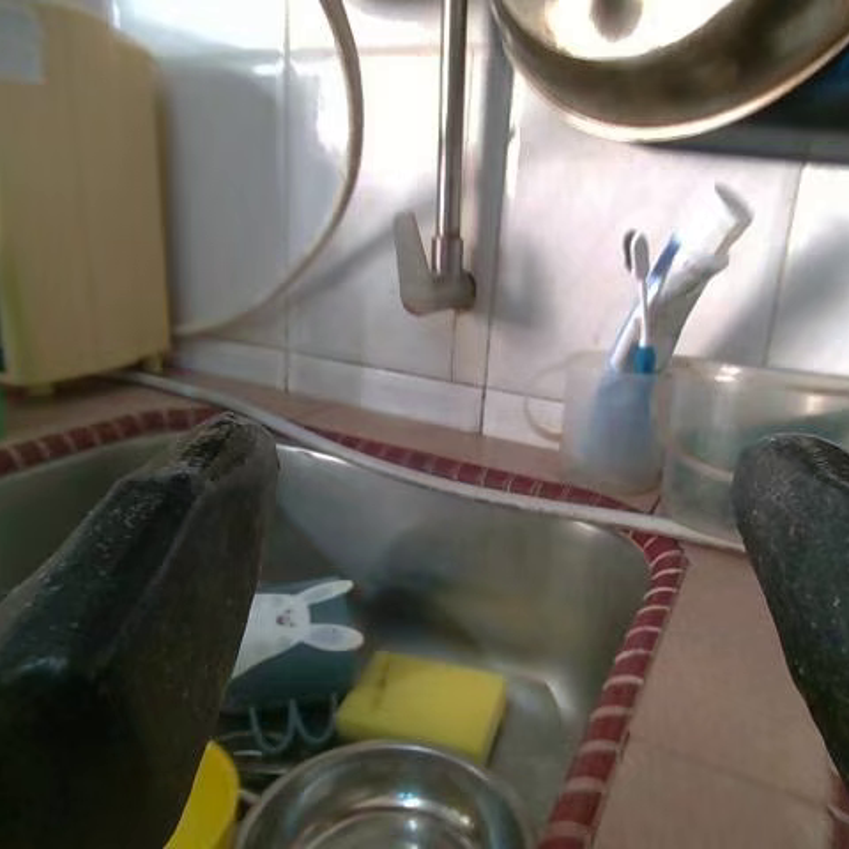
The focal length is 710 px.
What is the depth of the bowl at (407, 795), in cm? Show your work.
True size ≈ 13.4 cm
Endpoints: (266, 795), (512, 795)
Size in the image = 512 - 266 = 246 px
Distance = focal length · true size / size in the image = 710 · 13.4 / 246 = 38.7 cm
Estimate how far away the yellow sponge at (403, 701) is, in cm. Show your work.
True size ≈ 9.9 cm
Endpoints: (351, 692), (501, 719)
Size in the image = √((501 - 351)² + (719 - 692)²) = 152 px
Distance = focal length · true size / size in the image = 710 · 9.9 / 152 = 46.2 cm
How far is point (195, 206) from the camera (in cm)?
63.8
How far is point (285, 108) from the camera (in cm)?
57.9
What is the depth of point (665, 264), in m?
0.393
